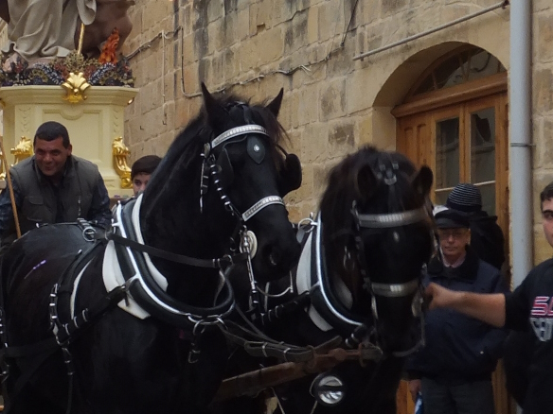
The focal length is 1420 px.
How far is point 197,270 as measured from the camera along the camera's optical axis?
536cm

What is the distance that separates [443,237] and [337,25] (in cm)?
334

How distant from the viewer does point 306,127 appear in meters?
11.3

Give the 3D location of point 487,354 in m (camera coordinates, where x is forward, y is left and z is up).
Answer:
(7.79, -1.14, -0.80)

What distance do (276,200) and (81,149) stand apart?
666cm

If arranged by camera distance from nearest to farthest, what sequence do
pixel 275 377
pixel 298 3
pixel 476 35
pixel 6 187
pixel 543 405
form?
pixel 543 405 → pixel 275 377 → pixel 6 187 → pixel 476 35 → pixel 298 3

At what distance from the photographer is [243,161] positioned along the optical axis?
5092 mm

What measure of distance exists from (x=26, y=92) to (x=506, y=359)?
262 inches

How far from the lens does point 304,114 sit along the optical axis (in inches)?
445

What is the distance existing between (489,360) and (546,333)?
309cm

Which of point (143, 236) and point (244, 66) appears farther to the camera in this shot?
point (244, 66)

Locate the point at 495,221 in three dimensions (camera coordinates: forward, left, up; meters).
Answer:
(8.57, -1.31, -0.09)

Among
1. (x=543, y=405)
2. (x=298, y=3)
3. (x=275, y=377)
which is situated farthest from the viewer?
(x=298, y=3)

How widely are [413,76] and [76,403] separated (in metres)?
4.63

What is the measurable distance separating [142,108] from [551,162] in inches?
327

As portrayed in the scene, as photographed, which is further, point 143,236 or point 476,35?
point 476,35

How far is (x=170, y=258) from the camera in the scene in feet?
17.5

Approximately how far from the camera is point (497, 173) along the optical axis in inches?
347

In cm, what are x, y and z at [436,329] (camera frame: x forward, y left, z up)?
(792, -88, -68)

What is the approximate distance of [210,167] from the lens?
520 centimetres

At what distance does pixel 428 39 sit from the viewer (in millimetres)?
9269

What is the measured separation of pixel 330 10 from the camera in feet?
35.4

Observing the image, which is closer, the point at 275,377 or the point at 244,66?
the point at 275,377
